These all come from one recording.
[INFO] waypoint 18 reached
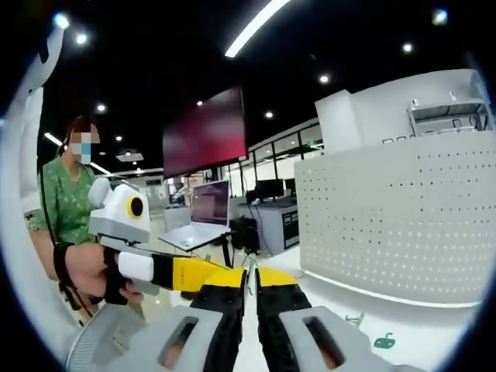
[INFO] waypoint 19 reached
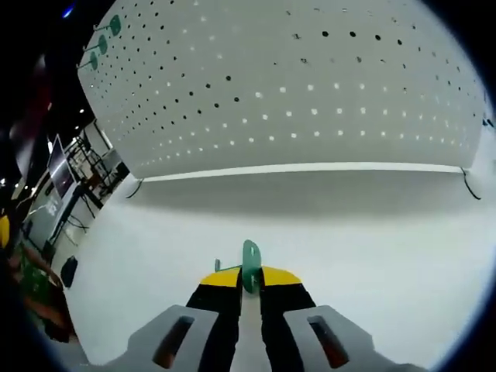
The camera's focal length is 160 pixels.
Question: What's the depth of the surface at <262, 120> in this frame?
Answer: The distance from the camera to the surface at <262, 120> is 164 mm.

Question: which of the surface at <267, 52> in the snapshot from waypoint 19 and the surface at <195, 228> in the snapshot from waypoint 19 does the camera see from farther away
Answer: Of the pair the surface at <267, 52> in the snapshot from waypoint 19 and the surface at <195, 228> in the snapshot from waypoint 19, the one farther out is the surface at <195, 228> in the snapshot from waypoint 19.

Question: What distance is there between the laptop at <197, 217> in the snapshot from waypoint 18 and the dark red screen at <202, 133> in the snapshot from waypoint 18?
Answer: Taking depth into account, the laptop at <197, 217> in the snapshot from waypoint 18 and the dark red screen at <202, 133> in the snapshot from waypoint 18 are 472 mm apart.

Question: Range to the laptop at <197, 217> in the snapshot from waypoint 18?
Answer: Along the camera's viewing axis, the laptop at <197, 217> in the snapshot from waypoint 18 is 914 mm out.

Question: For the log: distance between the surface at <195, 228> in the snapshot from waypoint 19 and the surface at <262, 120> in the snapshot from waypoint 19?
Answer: The real-world distance between the surface at <195, 228> in the snapshot from waypoint 19 and the surface at <262, 120> in the snapshot from waypoint 19 is approximately 145 mm.

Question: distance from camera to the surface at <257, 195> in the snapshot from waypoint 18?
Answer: The distance from the camera to the surface at <257, 195> in the snapshot from waypoint 18 is 3002 mm.

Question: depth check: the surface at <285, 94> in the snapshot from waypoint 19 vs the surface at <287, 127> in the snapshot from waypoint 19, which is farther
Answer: In terms of distance to the camera, between the surface at <285, 94> in the snapshot from waypoint 19 and the surface at <287, 127> in the snapshot from waypoint 19 the larger belongs to the surface at <287, 127> in the snapshot from waypoint 19.

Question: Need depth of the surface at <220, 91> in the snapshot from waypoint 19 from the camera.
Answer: The photo places the surface at <220, 91> in the snapshot from waypoint 19 at a depth of 150 mm.

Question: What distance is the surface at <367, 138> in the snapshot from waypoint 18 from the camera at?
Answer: The distance from the camera to the surface at <367, 138> in the snapshot from waypoint 18 is 2124 mm.

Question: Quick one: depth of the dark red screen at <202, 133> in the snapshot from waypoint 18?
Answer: The z-distance from the camera to the dark red screen at <202, 133> in the snapshot from waypoint 18 is 731 mm.

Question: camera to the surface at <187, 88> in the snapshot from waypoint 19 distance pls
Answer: The camera sees the surface at <187, 88> in the snapshot from waypoint 19 at a depth of 153 mm.

